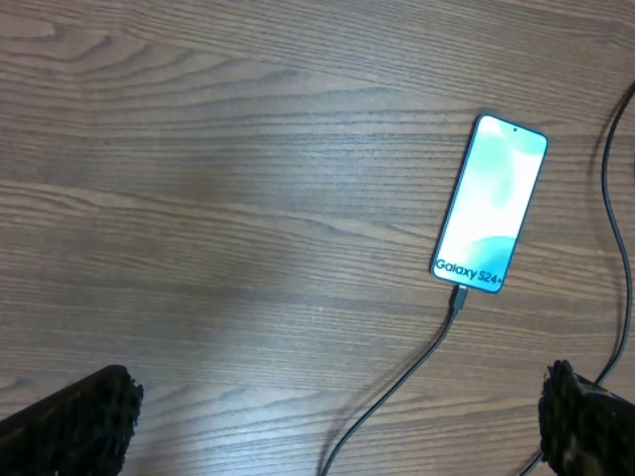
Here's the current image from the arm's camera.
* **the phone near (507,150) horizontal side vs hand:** right
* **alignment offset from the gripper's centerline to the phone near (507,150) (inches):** 5.9 right, then 1.2 down
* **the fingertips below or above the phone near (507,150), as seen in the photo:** below
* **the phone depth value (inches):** 15.7
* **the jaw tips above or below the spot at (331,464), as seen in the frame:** above
